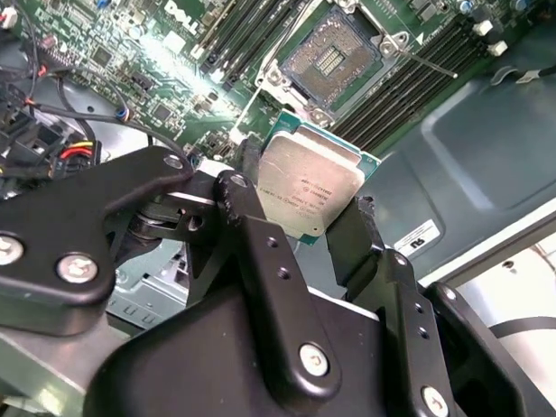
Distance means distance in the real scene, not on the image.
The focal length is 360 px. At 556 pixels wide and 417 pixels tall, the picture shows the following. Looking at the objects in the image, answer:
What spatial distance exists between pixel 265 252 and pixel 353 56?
22.7 centimetres

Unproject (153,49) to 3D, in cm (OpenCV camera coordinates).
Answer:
(-9.3, -12.0, 26.6)

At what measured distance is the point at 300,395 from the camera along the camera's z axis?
0.058 m

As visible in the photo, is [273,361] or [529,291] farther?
[529,291]

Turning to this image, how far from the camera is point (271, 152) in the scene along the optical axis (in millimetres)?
137

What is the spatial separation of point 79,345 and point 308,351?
3.9 centimetres

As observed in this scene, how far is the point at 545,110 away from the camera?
0.212 metres

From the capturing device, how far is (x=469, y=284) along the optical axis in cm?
37.3

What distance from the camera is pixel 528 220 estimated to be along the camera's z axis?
16.9 centimetres

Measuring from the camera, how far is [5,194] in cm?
24.6

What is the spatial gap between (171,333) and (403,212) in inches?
8.63

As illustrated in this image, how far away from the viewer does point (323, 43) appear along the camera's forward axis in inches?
10.20

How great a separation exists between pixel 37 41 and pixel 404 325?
0.313m

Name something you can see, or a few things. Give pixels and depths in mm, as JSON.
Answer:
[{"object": "cpu", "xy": [310, 186], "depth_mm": 146}]

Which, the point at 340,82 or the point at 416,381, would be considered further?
the point at 340,82

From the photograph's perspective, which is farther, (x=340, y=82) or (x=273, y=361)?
(x=340, y=82)

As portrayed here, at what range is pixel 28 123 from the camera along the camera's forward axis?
0.800ft

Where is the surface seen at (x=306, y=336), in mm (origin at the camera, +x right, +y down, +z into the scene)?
(5, 24, 66)
